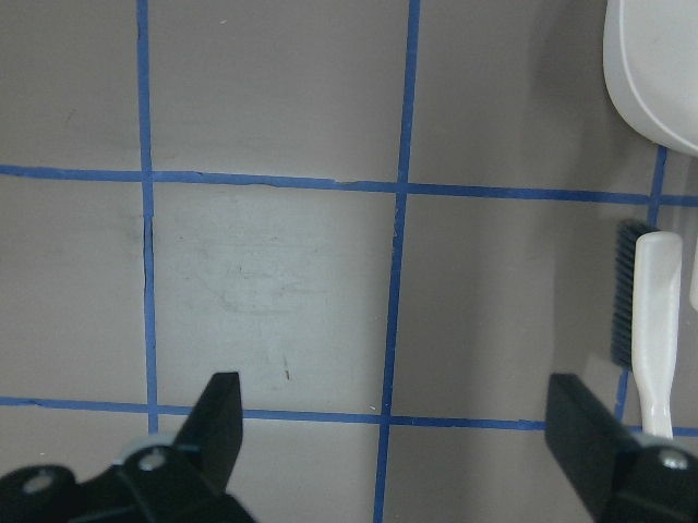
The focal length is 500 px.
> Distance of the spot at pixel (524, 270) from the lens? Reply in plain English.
The spot at pixel (524, 270) appears at a camera distance of 48.8cm.
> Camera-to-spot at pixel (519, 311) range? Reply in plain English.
Looking through the camera, the spot at pixel (519, 311) is about 49.2cm away.
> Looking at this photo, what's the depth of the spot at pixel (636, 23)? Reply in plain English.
The z-distance from the camera to the spot at pixel (636, 23) is 45.3cm.
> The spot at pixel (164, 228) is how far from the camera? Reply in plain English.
Seen from the camera, the spot at pixel (164, 228) lies at a depth of 48.2cm.
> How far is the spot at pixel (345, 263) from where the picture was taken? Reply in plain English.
Seen from the camera, the spot at pixel (345, 263) lies at a depth of 48.7cm.
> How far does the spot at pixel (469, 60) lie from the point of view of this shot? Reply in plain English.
The camera depth at the spot at pixel (469, 60) is 46.5cm.
